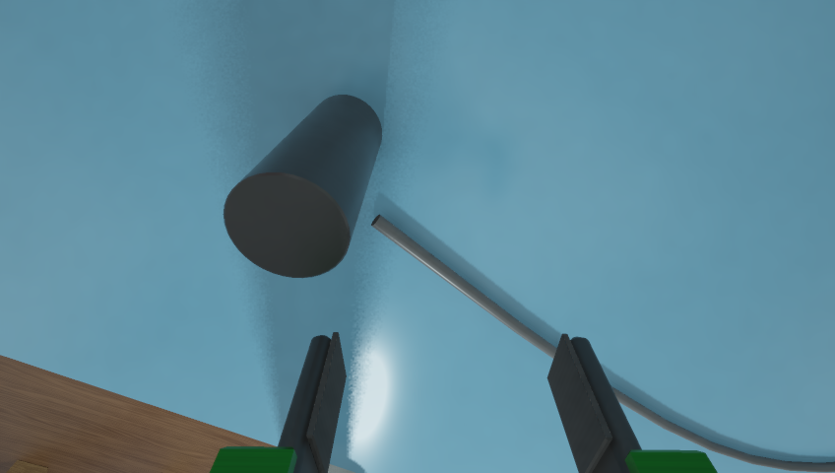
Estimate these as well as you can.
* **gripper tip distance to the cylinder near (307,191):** 2.9 inches
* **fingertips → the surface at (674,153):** 5.0 inches
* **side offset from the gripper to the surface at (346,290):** left: 2.0 inches
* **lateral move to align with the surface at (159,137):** left: 4.7 inches
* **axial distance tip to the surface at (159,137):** 2.8 inches
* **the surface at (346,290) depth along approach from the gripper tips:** 2.7 inches
